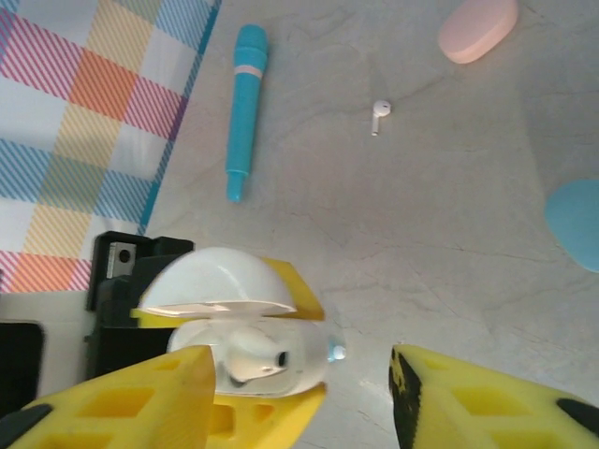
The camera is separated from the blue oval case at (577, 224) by 8.6 inches.
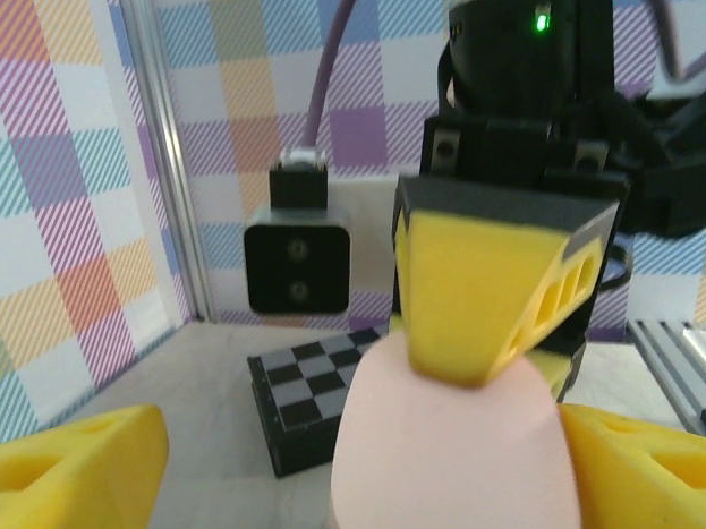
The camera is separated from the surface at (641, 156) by 8.2 inches.
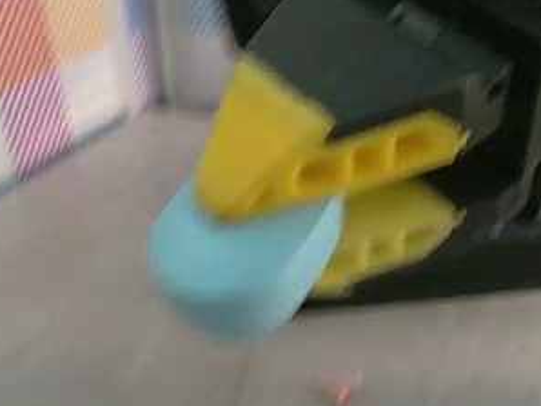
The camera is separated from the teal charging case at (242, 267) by 6.7 inches.
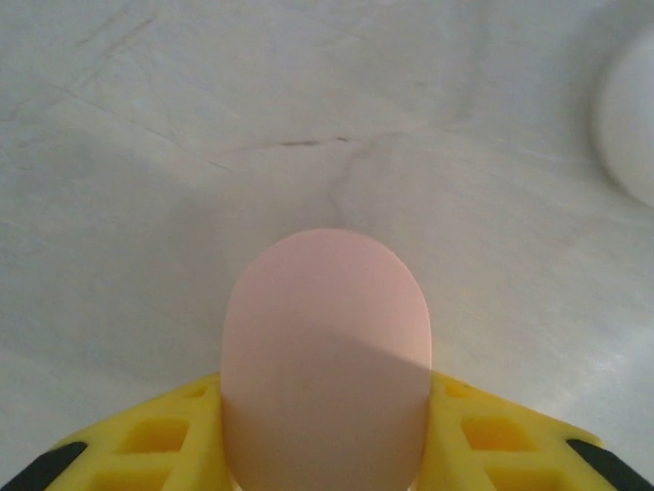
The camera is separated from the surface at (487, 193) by 4.2 inches.
